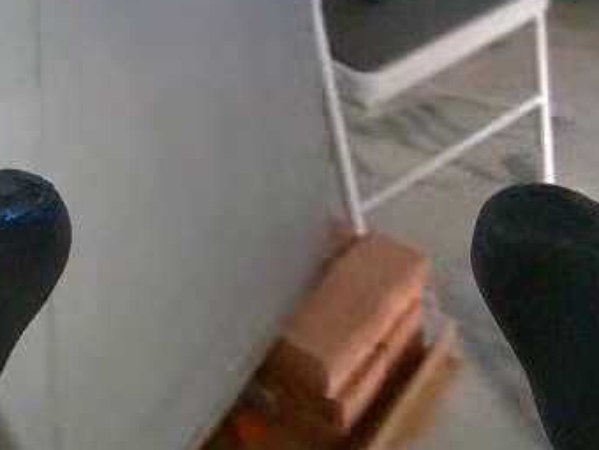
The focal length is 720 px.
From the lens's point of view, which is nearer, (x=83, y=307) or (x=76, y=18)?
(x=76, y=18)

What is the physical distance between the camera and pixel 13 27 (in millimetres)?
360

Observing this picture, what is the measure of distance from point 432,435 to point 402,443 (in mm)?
41

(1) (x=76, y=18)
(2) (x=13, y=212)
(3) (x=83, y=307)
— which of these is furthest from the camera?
(3) (x=83, y=307)

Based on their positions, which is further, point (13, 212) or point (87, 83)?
point (87, 83)

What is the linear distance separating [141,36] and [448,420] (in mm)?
676

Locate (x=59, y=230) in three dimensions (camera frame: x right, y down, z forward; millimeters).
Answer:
(-35, 1, 100)

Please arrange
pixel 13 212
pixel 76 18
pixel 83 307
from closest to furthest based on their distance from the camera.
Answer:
1. pixel 13 212
2. pixel 76 18
3. pixel 83 307

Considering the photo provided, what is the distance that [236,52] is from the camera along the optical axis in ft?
1.851

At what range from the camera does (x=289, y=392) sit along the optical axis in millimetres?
869

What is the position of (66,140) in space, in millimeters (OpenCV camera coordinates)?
(-141, -51, 420)

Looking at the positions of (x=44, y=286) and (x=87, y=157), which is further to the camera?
(x=87, y=157)

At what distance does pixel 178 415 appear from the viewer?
2.165ft

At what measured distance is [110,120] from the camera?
0.450m

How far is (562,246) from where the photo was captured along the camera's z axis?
0.087 meters

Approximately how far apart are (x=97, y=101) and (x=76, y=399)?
0.218 m

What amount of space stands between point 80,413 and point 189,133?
221mm

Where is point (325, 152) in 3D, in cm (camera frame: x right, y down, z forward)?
(2.6, -8.0, 79.7)

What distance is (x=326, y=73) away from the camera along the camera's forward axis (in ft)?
2.809

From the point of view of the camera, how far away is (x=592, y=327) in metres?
0.082

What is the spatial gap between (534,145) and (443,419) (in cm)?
59.3

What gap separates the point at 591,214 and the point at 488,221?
0.053ft

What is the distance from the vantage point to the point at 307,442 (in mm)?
901
